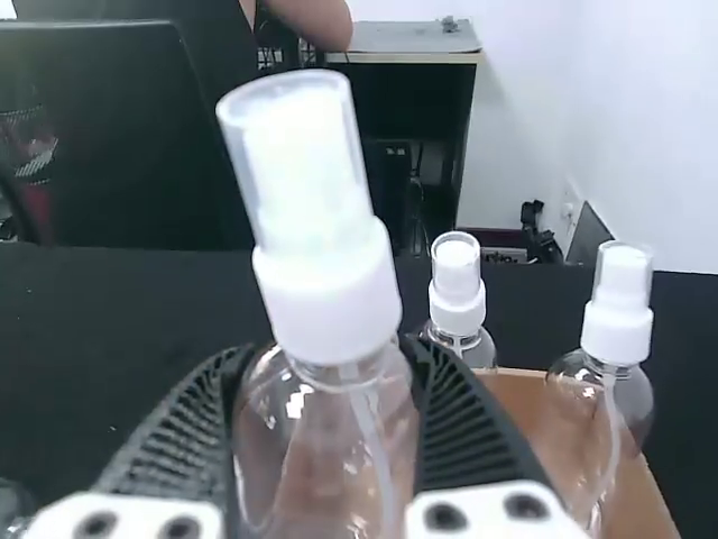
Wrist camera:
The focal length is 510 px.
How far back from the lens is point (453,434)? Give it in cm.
9 cm.
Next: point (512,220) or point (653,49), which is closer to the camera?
Point (653,49).
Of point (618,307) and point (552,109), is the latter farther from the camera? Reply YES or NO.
YES.
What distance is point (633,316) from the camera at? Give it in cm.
19 cm.
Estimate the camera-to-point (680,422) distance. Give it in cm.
29 cm.
